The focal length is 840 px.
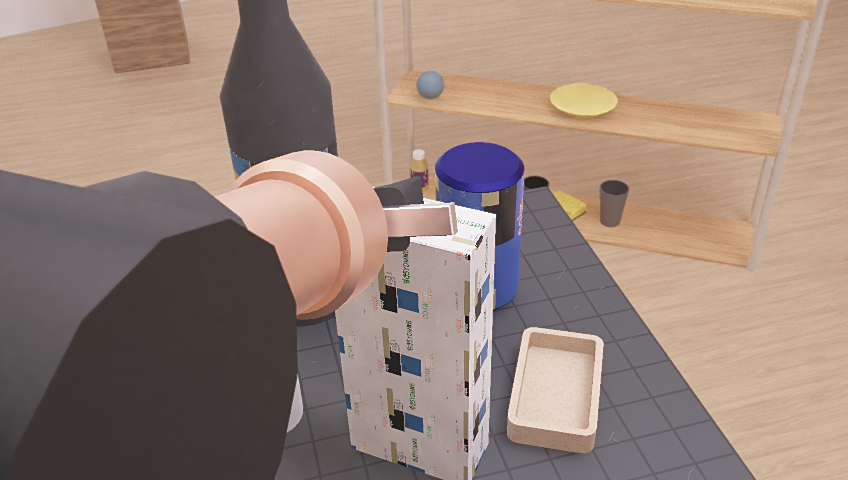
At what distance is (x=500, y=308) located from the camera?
671 millimetres

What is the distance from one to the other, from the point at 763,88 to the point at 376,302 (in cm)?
246.8

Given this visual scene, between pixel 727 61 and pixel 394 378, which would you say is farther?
pixel 727 61

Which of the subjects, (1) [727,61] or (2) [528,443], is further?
(1) [727,61]

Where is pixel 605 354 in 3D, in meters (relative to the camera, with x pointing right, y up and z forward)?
(0.136, -0.086, 0.627)

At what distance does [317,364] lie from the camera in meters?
0.627

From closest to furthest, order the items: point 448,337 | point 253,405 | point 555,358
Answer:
1. point 253,405
2. point 448,337
3. point 555,358

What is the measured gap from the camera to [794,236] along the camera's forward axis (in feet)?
6.639

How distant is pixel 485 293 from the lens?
46.6cm

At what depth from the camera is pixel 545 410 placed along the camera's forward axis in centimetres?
58.2

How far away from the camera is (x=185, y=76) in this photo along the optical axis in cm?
279.6

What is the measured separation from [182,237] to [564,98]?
1.851 meters

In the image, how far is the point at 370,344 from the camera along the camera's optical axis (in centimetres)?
49.2

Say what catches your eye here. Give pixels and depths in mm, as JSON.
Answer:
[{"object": "box", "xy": [424, 352], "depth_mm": 477}]

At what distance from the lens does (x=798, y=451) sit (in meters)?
1.520

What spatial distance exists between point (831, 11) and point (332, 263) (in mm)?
3287

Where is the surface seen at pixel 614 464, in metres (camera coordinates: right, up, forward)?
(0.124, -0.146, 0.548)
